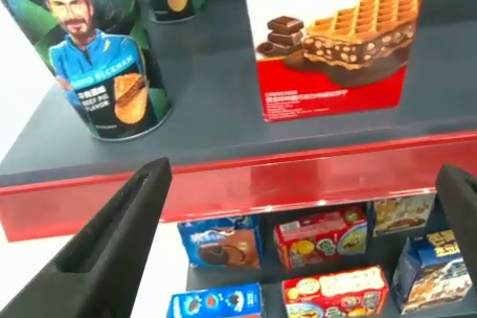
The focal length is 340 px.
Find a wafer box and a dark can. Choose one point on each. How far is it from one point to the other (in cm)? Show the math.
Wafer box: pixel (333, 43), depth ≈ 19.6 cm
Dark can: pixel (86, 36), depth ≈ 19.1 cm
Difference in the image plane ≈ 14.0 cm
Depth difference = 19.6 − 19.1 = 0.5 cm
Straight-line distance = √(difference in the image plane² + depth difference²) = √(14.0² + 0.5²) = 14.0 cm
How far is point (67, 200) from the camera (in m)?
0.225
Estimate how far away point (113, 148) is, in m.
0.234
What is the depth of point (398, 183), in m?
0.233
